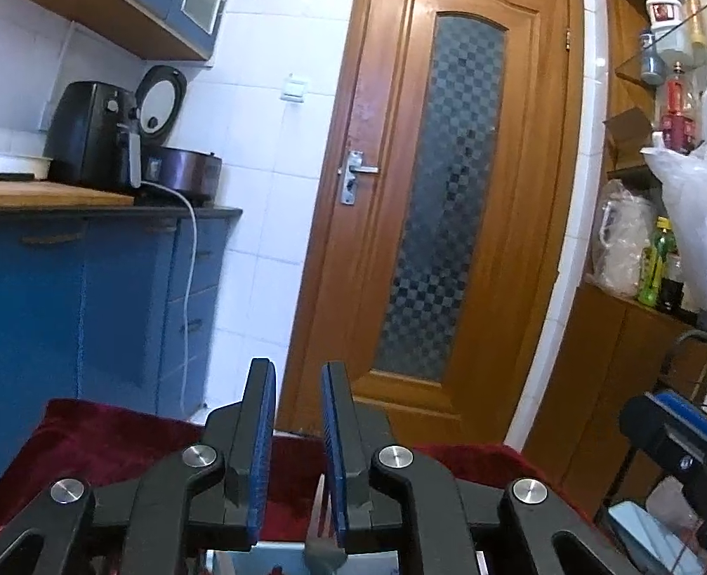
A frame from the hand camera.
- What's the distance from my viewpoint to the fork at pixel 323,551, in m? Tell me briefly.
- 0.19 m from the camera.
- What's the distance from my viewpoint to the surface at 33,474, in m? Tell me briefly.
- 0.27 m from the camera.
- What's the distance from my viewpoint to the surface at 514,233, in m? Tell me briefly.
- 1.40 m from the camera.
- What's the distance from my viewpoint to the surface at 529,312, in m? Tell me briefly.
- 1.43 m from the camera.
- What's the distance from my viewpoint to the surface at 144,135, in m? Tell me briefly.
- 1.27 m from the camera.
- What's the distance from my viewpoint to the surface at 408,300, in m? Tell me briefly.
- 1.46 m from the camera.
